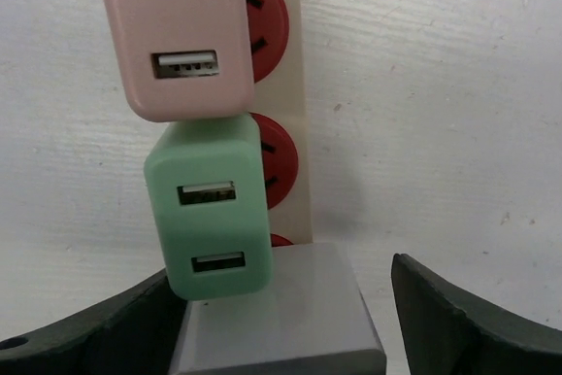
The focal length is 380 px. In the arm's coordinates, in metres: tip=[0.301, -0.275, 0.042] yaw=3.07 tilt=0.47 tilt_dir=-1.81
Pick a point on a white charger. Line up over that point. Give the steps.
White charger: at (278, 350)
Spot straight below the gripper: (296, 260)
Offset right in the image: about -0.006 m
Offset up in the image: about 0.007 m (measured parallel to the ground, though from here the point appears below the landing spot)
Image right, in the arm's axes = (cos(yaw), sin(yaw)) = (cos(3.07), sin(3.07)) = (-0.997, 0.072)
Image up, in the arm's axes = (-sin(yaw), cos(yaw)) = (-0.072, -0.997)
Move = offset right * image right + offset up * image up = -0.006 * (-0.997, 0.072) + 0.007 * (-0.072, -0.997) = (0.005, -0.007) m
New position = tip + move = (0.301, -0.275) + (0.005, -0.007) = (0.306, -0.282) m
Distance to move = sqrt(0.005^2 + (-0.007)^2) = 0.009 m
Lined up before moving (within 0.02 m)? 0.009 < 0.02, so yes
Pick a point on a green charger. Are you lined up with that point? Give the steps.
Green charger: at (209, 211)
Spot straight below the gripper: (296, 260)
Offset right in the image: about -0.021 m
Offset up in the image: about 0.043 m
Image right, in the arm's axes = (cos(yaw), sin(yaw)) = (cos(3.07), sin(3.07)) = (-0.997, 0.072)
Image up, in the arm's axes = (-sin(yaw), cos(yaw)) = (-0.072, -0.997)
Move = offset right * image right + offset up * image up = -0.021 * (-0.997, 0.072) + 0.043 * (-0.072, -0.997) = (0.018, -0.044) m
New position = tip + move = (0.301, -0.275) + (0.018, -0.044) = (0.319, -0.319) m
Distance to move = sqrt(0.018^2 + (-0.044)^2) = 0.048 m
Lined up (within 0.02 m)? 0.048 >= 0.02, so no
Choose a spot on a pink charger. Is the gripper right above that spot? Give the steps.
Pink charger: at (179, 40)
Spot straight below the gripper: (296, 260)
Offset right in the image: about -0.025 m
Offset up in the image: about 0.078 m
Image right, in the arm's axes = (cos(yaw), sin(yaw)) = (cos(3.07), sin(3.07)) = (-0.997, 0.072)
Image up, in the arm's axes = (-sin(yaw), cos(yaw)) = (-0.072, -0.997)
Move = offset right * image right + offset up * image up = -0.025 * (-0.997, 0.072) + 0.078 * (-0.072, -0.997) = (0.019, -0.080) m
New position = tip + move = (0.301, -0.275) + (0.019, -0.080) = (0.320, -0.355) m
Distance to move = sqrt(0.019^2 + (-0.080)^2) = 0.082 m
Lined up (within 0.02 m)? 0.082 >= 0.02, so no
